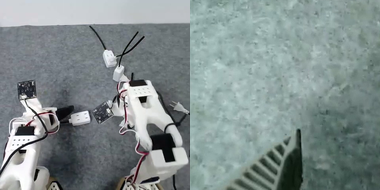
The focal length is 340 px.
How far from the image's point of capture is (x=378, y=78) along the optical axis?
0.17 metres

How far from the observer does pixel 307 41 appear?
17.0cm

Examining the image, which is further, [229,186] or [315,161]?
[315,161]

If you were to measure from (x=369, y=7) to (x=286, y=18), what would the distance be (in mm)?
44

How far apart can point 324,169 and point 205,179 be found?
0.173ft

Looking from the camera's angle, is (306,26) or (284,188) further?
(306,26)

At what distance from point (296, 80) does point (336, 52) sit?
2.4 cm

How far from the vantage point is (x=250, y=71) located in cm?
16.8

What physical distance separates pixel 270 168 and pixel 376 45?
0.09m

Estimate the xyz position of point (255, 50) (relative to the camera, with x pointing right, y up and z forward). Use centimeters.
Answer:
(-1.4, 2.2, 17.0)

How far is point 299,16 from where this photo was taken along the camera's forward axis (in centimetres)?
17.4

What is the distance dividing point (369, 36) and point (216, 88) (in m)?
0.08

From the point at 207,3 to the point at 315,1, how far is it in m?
0.05

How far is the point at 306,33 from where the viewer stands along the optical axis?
0.17 metres

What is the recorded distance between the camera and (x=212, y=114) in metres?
0.17

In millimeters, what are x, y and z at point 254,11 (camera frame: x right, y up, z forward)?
(-15, 42, 175)

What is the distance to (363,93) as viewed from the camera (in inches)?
6.47

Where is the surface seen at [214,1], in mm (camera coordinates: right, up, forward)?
(-34, 47, 176)

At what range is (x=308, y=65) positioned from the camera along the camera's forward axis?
0.551 ft

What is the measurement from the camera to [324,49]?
0.555ft

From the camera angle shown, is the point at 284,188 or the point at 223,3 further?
the point at 223,3
